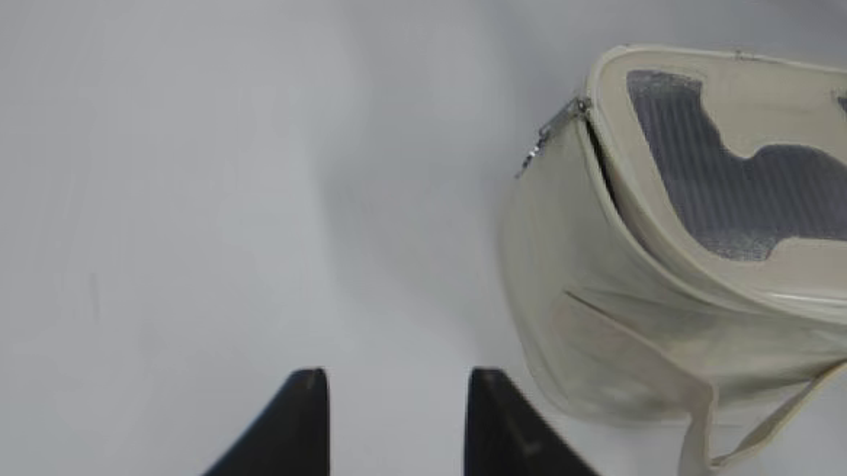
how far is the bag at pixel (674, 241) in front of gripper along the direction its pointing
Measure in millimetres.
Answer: Approximately 168 mm.
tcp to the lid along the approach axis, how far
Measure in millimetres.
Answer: I'd say 234 mm.
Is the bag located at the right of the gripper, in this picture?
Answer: Yes
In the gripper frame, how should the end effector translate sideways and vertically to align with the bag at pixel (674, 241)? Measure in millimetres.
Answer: Shift 115 mm to the right and 37 mm down.
